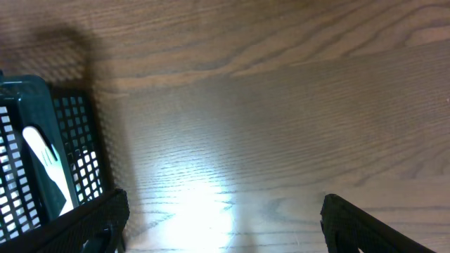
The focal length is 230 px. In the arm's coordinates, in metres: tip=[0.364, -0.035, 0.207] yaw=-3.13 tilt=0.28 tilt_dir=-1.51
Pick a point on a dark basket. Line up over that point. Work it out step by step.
Dark basket: at (81, 140)
Going straight down, the gripper lands at: (225, 127)
Offset right in the image ≈ -0.176 m
Offset up in the image ≈ -0.013 m
Image right, in the arm's axes = (cos(yaw), sin(yaw)) = (cos(-3.13), sin(-3.13)) = (-1.000, -0.012)
Image up, in the arm's axes = (-sin(yaw), cos(yaw)) = (0.012, -1.000)
Move = offset right × image right + offset up × image up = -0.176 × (-1.000, -0.012) + (-0.013) × (0.012, -1.000) = (0.176, 0.015) m
Target = tip + move = (0.364, -0.035) + (0.176, 0.015) = (0.540, -0.020) m
Length of the move = √(0.176² + 0.015²) = 0.177 m
Already lined up (within 0.02 m)? 0.177 ≥ 0.02, so no
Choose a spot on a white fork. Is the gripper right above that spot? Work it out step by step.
White fork: at (43, 161)
Going straight down, the gripper lands at: (225, 127)
Offset right in the image ≈ -0.252 m
Offset up in the image ≈ -0.050 m
Image right, in the arm's axes = (cos(yaw), sin(yaw)) = (cos(-3.13), sin(-3.13)) = (-1.000, -0.012)
Image up, in the arm's axes = (-sin(yaw), cos(yaw)) = (0.012, -1.000)
Move = offset right × image right + offset up × image up = -0.252 × (-1.000, -0.012) + (-0.050) × (0.012, -1.000) = (0.251, 0.053) m
Target = tip + move = (0.364, -0.035) + (0.251, 0.053) = (0.615, 0.018) m
Length of the move = √(0.251² + 0.053²) = 0.257 m
Lined up (within 0.02 m)? 0.257 ≥ 0.02, so no
